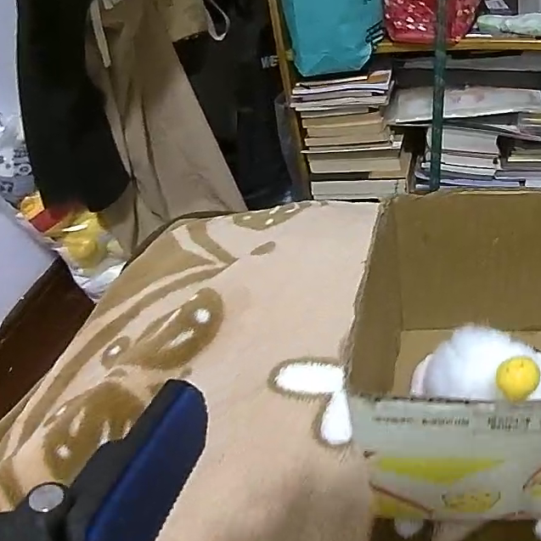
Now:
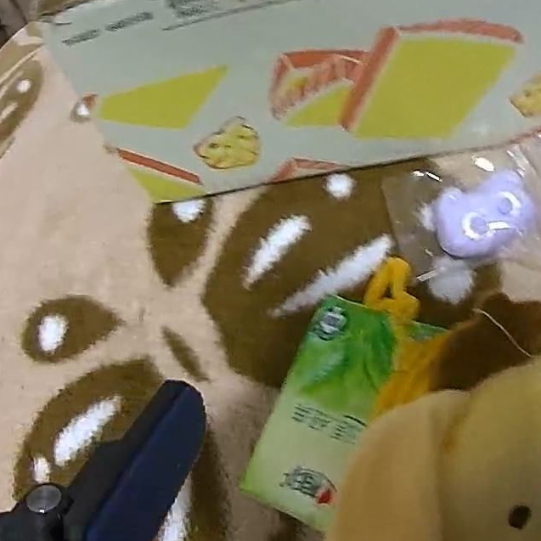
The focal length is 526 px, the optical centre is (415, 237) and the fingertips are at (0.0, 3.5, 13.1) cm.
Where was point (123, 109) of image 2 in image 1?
[399, 466]
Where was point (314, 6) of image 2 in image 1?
out of view
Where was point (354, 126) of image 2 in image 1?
out of view
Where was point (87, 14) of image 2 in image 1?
[409, 409]
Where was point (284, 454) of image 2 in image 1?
out of view
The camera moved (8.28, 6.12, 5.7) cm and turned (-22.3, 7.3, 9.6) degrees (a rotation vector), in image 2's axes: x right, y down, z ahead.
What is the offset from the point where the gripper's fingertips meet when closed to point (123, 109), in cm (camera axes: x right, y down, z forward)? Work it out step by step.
Match in image 1: (399, 466)
Lens distortion: too large to triangulate
Depth: about 16.9 cm
Right of the camera: about -10.8 cm
Down from the camera: about -4.8 cm
Offset = (right, down, depth) - fingertips = (-10.8, -4.8, 16.9) - (0.0, 3.5, 13.1) = (-10.8, -8.3, 3.8) cm
If I closed now, would that point be between the fingertips? no
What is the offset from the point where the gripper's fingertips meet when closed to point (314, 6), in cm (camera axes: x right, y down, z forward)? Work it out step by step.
Match in image 1: out of view, so can't triangulate
Depth: about 15.1 cm
Right of the camera: about -3.2 cm
Down from the camera: about -7.2 cm
Offset = (right, down, depth) - fingertips = (-3.2, -7.2, 15.1) - (0.0, 3.5, 13.1) = (-3.2, -10.7, 2.0) cm
If I closed now, would that point be between the fingertips? no
